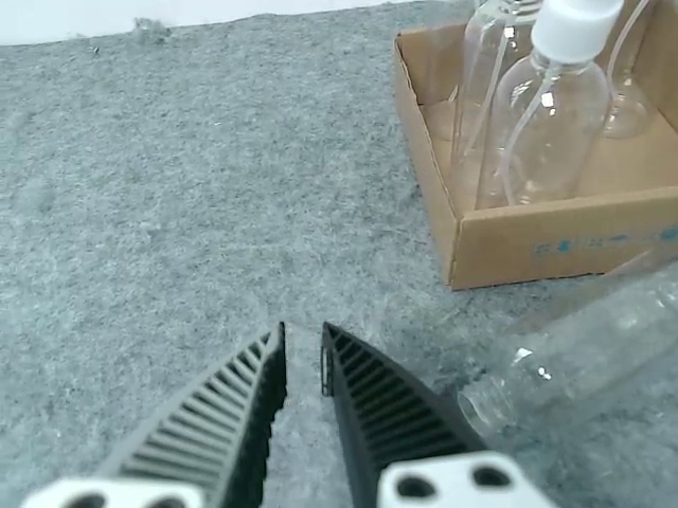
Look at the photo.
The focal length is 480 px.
(1) Would the uncapped bottle located at (582, 355) be farther from the viewpoint than the spot at pixel (197, 447)?
Solution: yes
(2) distance the uncapped bottle located at (582, 355) and the spot at pixel (273, 386)
Solution: They're about 130 mm apart.
(3) Could you tell me how far apart the spot at pixel (620, 118) and the spot at pixel (196, 273) really are?
Solution: 273 mm or so.
